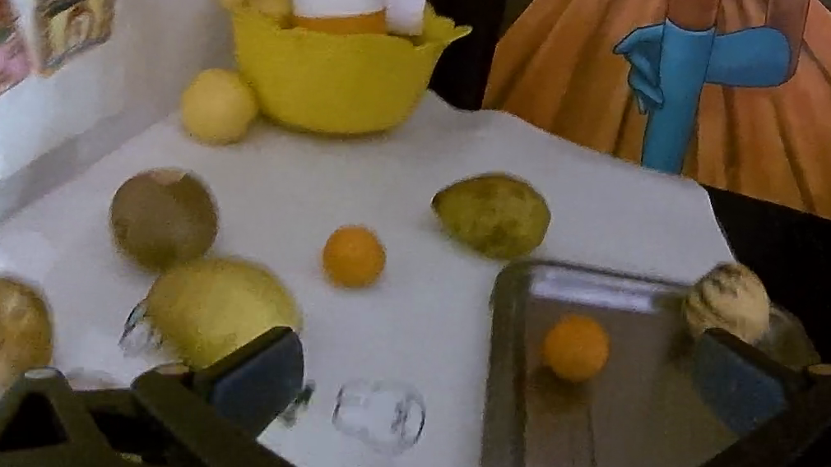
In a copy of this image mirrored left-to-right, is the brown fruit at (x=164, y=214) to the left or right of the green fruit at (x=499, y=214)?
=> Right.
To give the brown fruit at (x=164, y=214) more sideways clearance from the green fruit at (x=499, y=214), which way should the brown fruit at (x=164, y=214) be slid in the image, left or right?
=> Left.
